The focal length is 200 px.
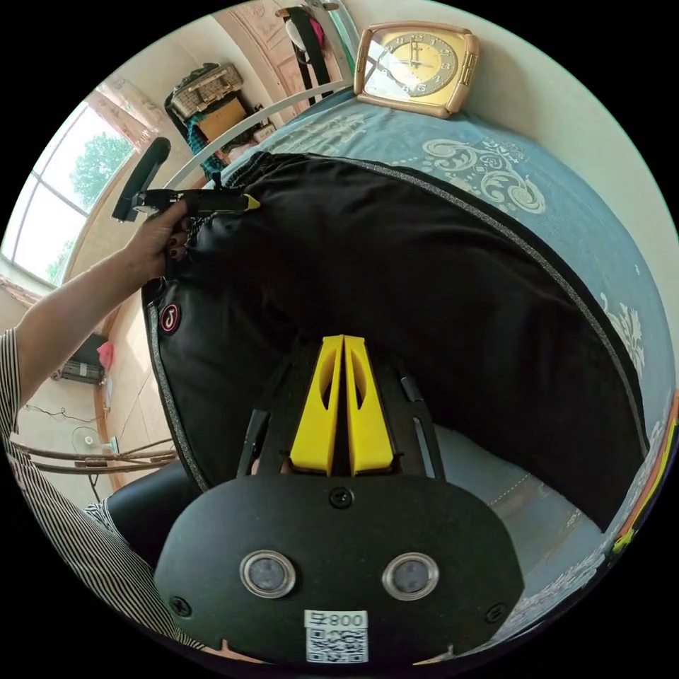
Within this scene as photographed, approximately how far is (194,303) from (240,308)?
0.14m

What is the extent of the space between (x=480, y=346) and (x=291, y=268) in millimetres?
266

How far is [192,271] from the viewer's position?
32.5 centimetres

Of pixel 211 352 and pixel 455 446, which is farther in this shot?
pixel 211 352

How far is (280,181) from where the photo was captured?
31.9 centimetres

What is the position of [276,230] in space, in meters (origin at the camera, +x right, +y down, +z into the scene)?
(-0.109, -0.194, 0.292)

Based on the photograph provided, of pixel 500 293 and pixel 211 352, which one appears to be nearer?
pixel 500 293

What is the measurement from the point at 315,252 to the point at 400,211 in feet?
0.47

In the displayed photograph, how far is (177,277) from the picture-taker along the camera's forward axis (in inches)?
13.06

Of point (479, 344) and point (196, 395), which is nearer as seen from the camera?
point (479, 344)

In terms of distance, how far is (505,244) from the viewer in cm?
20.0

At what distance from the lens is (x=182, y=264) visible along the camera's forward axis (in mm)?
329

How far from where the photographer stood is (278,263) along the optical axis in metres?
0.27

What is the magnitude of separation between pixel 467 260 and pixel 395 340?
0.479ft

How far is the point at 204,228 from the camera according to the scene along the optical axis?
0.35 metres

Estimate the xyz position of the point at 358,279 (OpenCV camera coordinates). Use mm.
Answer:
(23, -84, 243)

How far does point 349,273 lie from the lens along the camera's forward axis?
0.810 feet

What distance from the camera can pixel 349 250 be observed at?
25.4cm

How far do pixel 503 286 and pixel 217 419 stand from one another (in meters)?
0.44

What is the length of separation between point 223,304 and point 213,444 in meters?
0.23

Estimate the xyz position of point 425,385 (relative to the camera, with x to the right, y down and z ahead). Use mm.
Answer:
(92, 44, 201)
